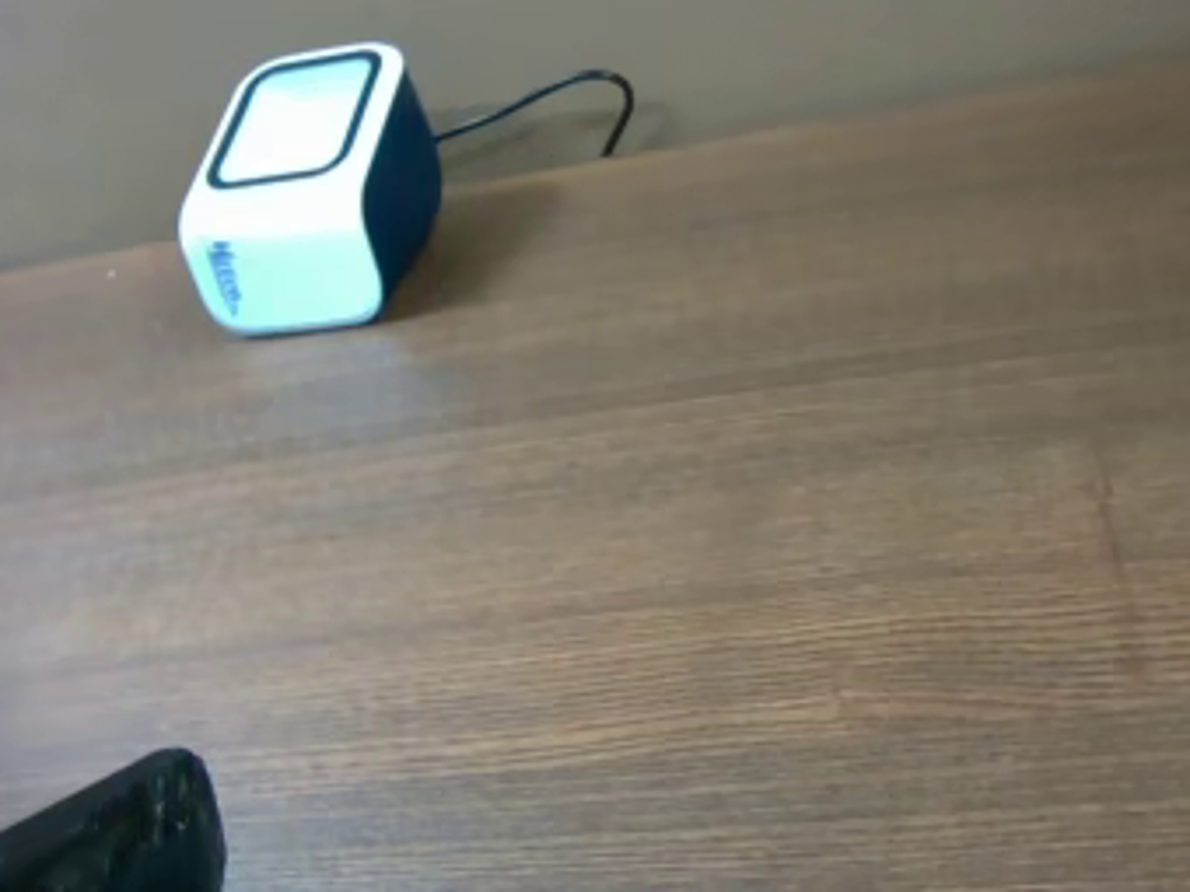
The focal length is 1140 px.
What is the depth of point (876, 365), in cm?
39.9
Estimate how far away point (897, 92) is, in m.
0.59
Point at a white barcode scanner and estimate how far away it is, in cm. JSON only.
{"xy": [306, 218], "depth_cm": 47.5}
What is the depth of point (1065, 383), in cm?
37.1
